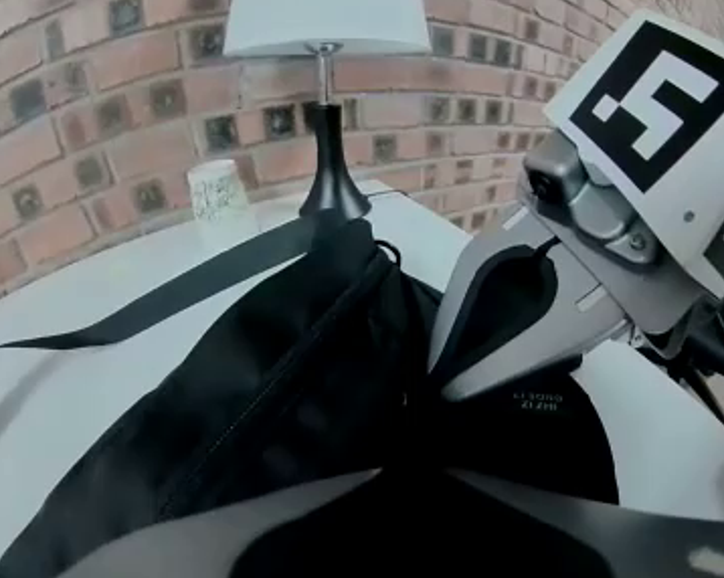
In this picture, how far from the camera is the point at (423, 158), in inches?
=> Somewhere near 21.7 inches.
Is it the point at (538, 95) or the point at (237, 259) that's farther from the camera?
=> That's the point at (538, 95).
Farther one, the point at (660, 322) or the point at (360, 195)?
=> I think the point at (360, 195).
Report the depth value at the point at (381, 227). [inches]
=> The point at (381, 227) sits about 14.6 inches away.
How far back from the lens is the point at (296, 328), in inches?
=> Approximately 5.2 inches.
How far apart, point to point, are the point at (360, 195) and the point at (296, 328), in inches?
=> I get 12.3 inches.
